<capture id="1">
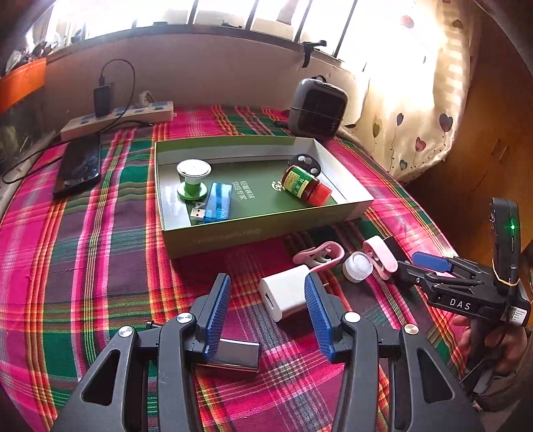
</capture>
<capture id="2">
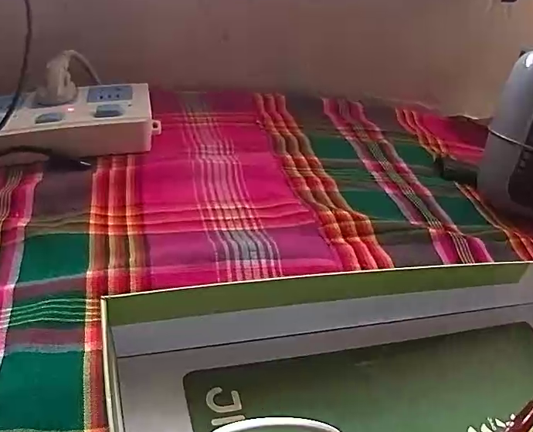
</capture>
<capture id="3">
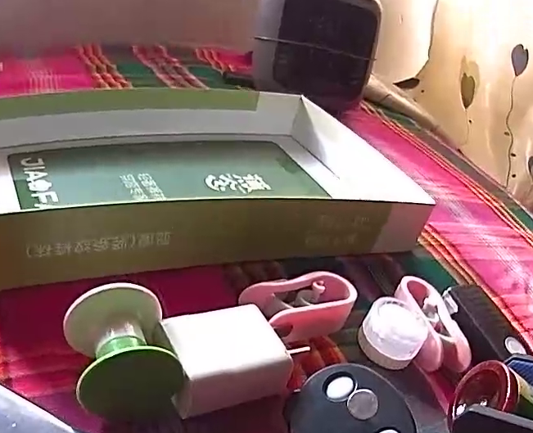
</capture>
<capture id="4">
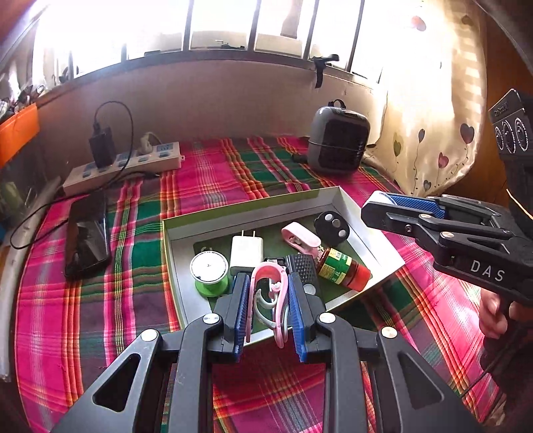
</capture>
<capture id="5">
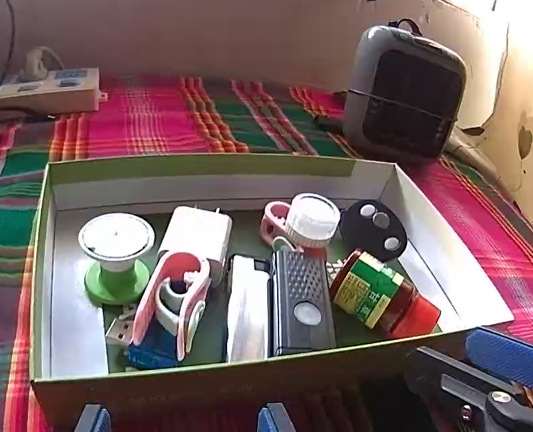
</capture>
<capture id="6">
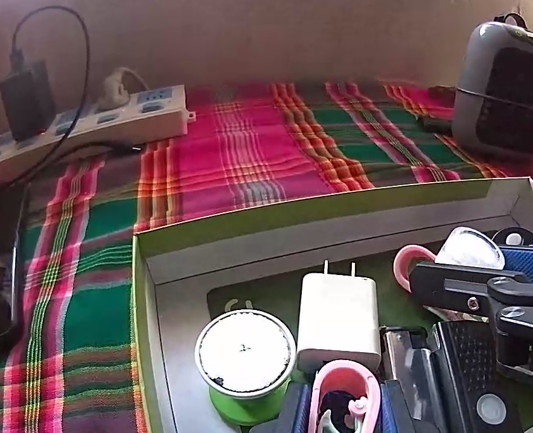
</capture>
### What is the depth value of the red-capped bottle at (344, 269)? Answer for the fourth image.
19.2 centimetres

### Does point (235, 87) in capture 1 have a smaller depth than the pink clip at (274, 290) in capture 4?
no

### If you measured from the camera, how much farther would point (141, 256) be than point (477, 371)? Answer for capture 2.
3.2 centimetres

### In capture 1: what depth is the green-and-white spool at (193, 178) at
17.9 centimetres

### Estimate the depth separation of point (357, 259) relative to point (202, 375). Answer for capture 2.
7.8 centimetres

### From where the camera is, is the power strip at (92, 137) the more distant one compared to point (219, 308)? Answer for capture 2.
yes

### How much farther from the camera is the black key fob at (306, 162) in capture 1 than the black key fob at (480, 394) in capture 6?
16.2 centimetres

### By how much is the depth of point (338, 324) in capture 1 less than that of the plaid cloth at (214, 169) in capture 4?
27.9 centimetres

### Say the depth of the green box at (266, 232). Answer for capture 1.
18.2 centimetres

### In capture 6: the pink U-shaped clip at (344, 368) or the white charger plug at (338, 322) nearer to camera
the pink U-shaped clip

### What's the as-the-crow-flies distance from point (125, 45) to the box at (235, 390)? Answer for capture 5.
43.9 centimetres

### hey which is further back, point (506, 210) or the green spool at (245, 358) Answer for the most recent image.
point (506, 210)

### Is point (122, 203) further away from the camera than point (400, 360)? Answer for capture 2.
yes

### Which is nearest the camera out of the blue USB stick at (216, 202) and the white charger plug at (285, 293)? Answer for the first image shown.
the white charger plug

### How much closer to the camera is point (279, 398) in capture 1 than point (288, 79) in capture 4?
29.2 centimetres

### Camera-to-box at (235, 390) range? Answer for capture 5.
14.4 centimetres

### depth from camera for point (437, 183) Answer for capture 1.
66.4 centimetres

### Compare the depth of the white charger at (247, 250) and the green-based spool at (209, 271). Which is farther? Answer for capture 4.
the white charger

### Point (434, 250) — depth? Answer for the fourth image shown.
7.8 centimetres

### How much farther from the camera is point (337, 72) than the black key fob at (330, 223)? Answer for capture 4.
15.7 centimetres

